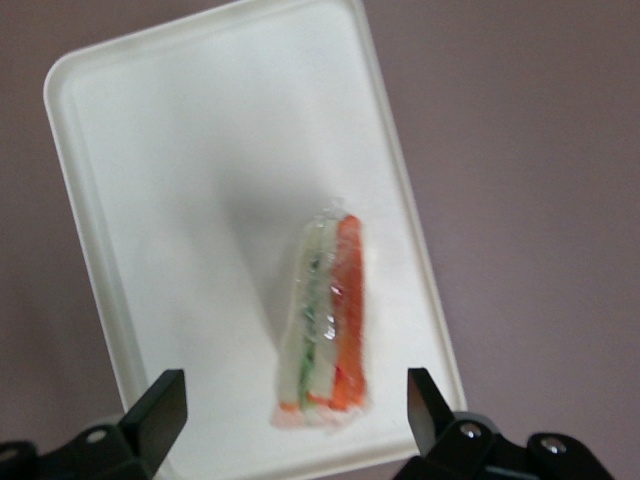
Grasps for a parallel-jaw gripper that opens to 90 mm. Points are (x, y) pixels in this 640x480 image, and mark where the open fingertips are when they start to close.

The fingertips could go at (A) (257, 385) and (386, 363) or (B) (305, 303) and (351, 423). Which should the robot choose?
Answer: A

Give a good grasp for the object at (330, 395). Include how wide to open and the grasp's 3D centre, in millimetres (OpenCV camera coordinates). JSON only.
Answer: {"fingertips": [[263, 362], [388, 363]], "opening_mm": 79, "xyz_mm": [1, 77, 242]}

